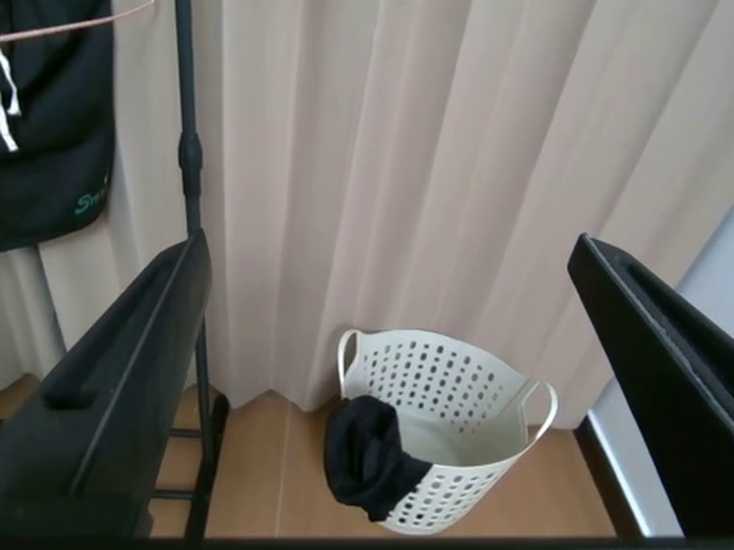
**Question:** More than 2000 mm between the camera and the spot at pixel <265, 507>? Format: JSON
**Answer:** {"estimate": false}

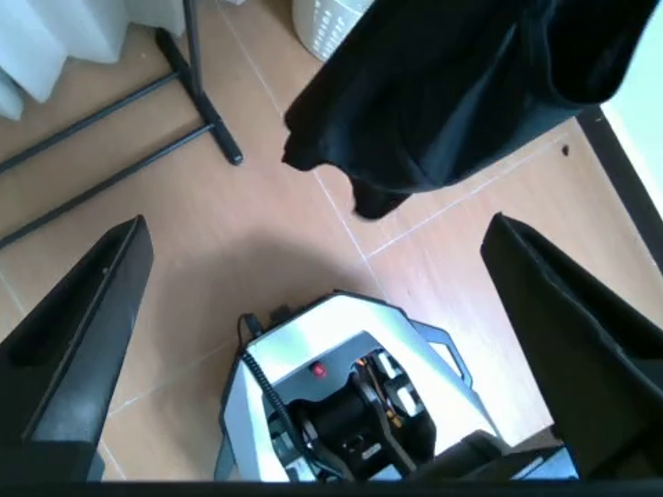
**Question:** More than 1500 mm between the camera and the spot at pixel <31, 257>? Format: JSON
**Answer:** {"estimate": false}

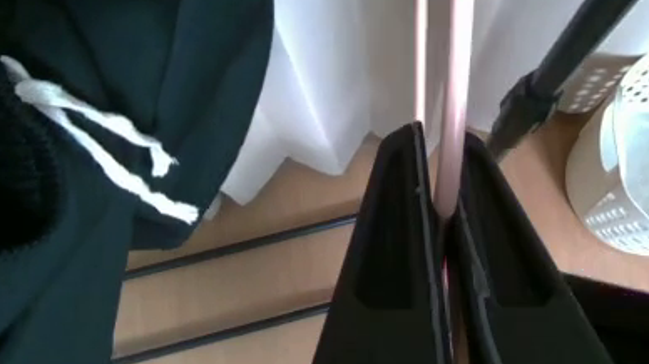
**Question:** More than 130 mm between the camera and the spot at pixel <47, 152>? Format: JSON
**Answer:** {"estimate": true}

